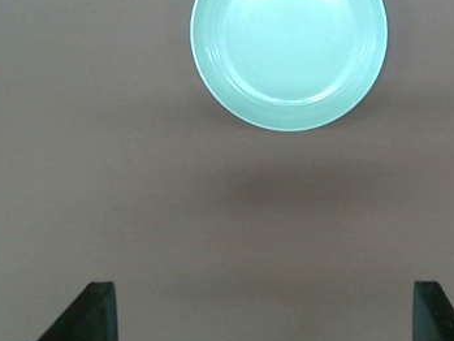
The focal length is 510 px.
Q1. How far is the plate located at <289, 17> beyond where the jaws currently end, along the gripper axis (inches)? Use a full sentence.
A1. For the fingertips to be even with the plate located at <289, 17>, the arm must advance 14.5 inches.

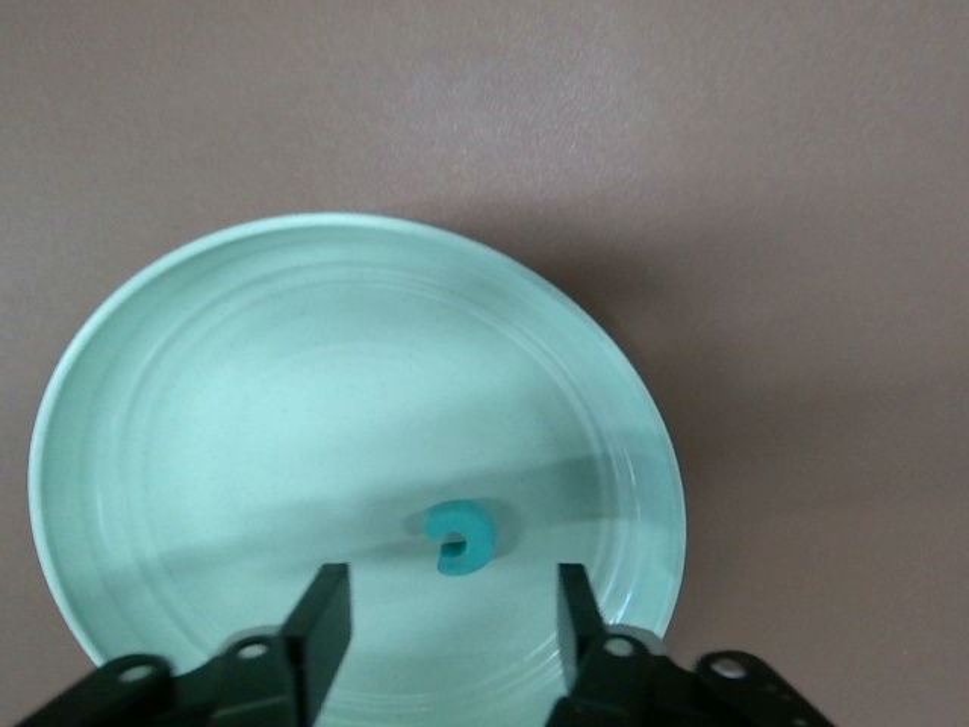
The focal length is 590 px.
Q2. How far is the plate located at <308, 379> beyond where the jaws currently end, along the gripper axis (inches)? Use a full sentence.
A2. For the fingertips to be even with the plate located at <308, 379>, the arm must advance 0.9 inches.

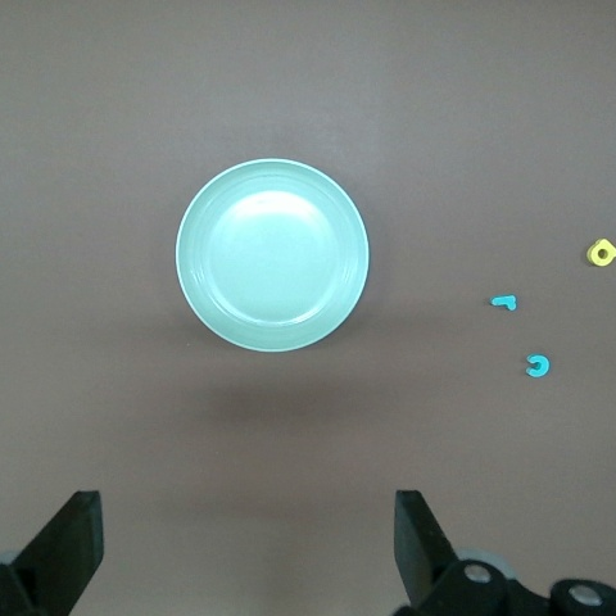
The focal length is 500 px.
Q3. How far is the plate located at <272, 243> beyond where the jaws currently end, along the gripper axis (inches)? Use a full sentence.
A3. For the fingertips to be even with the plate located at <272, 243>, the arm must advance 14.6 inches.

